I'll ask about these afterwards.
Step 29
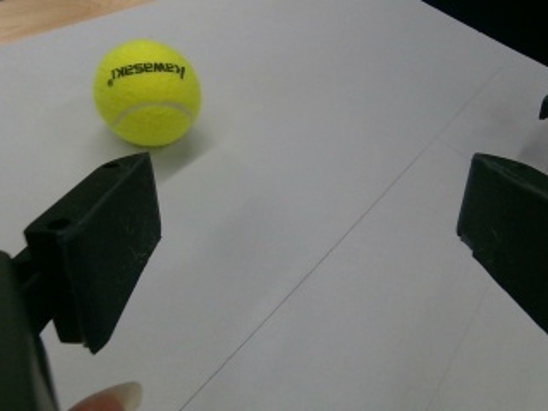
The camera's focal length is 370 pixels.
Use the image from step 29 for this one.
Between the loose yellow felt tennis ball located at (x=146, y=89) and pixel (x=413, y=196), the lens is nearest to the loose yellow felt tennis ball located at (x=146, y=89).
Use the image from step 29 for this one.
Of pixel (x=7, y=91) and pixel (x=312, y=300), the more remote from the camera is pixel (x=7, y=91).
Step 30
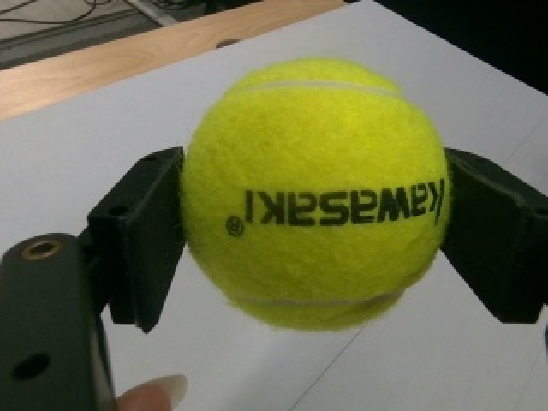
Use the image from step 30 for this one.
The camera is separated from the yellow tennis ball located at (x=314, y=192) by 6.2 cm.
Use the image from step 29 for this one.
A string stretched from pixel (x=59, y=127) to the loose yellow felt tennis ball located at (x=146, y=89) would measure 8.8 cm.
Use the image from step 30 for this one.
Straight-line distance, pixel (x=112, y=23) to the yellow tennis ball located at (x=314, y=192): 200.0 cm.
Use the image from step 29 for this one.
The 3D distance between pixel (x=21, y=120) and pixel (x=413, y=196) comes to 28.4 cm.
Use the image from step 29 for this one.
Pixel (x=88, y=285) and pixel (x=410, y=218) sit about 23.6 cm from each other.
